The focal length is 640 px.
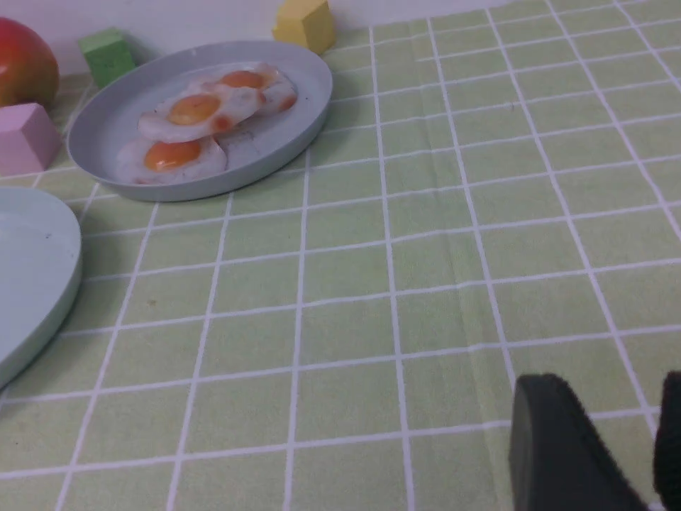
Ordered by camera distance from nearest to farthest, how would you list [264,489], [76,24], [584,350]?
[264,489]
[584,350]
[76,24]

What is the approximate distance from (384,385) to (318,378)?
0.100 ft

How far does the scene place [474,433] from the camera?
25.8cm

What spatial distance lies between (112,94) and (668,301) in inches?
16.22

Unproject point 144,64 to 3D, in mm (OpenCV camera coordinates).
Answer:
(-155, -152, 518)

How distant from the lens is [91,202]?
0.42 meters

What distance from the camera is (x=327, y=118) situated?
0.45 meters

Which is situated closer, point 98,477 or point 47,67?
point 98,477

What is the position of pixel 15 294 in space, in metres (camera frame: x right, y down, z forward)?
(-0.182, 0.022, 0.366)

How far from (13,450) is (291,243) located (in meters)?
0.17

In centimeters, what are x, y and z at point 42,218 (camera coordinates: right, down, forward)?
(-18.5, -2.3, 40.7)

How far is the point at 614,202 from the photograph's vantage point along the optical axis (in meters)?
0.34

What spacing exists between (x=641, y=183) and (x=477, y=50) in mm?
188

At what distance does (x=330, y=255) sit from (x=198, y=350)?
86 mm

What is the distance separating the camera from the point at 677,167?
354 mm

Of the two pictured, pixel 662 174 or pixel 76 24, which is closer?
pixel 662 174

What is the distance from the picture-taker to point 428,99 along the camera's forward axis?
0.45 m

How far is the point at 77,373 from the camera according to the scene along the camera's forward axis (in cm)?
31.9

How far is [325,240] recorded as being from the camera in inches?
14.13

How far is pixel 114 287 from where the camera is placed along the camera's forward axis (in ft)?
1.19

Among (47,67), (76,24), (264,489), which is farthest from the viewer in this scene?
(76,24)

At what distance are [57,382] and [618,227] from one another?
291 mm

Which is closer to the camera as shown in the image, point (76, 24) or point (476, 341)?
point (476, 341)
